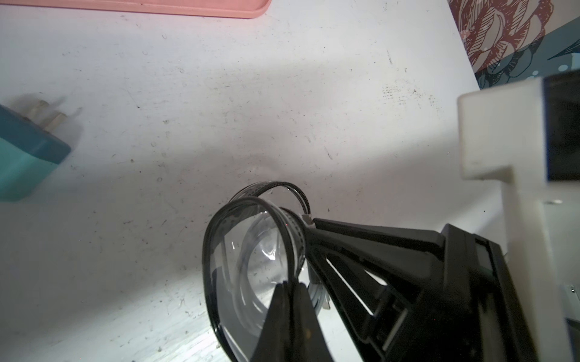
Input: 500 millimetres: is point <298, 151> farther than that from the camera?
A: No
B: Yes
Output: A
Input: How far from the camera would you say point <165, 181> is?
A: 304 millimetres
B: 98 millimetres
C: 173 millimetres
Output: C
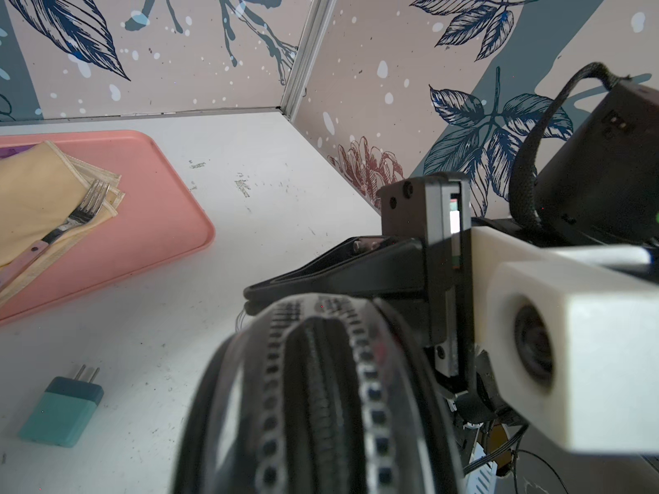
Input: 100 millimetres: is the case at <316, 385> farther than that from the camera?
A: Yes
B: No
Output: B
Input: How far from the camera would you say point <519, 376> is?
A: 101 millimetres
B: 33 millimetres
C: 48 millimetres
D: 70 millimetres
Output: D
